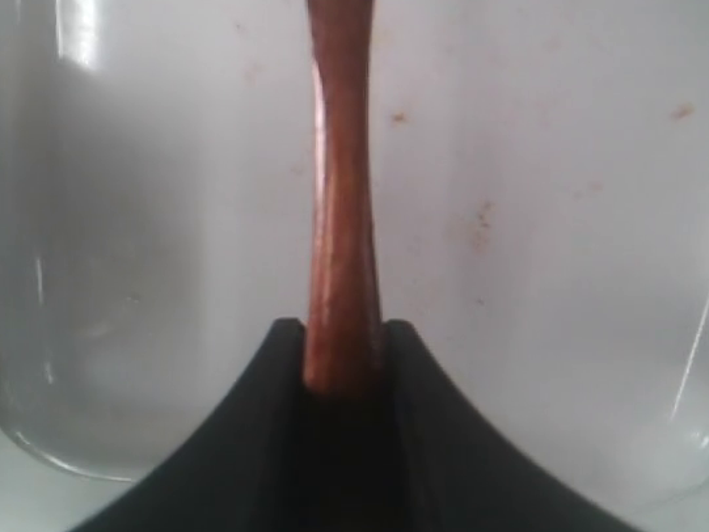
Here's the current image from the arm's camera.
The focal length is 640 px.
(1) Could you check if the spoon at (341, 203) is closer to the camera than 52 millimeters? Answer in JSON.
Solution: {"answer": false}
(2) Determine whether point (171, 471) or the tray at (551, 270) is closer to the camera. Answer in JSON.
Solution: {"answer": "point (171, 471)"}
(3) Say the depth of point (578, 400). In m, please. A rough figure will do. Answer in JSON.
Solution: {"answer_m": 0.19}
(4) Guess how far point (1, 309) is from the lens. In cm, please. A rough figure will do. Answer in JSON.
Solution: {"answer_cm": 17}
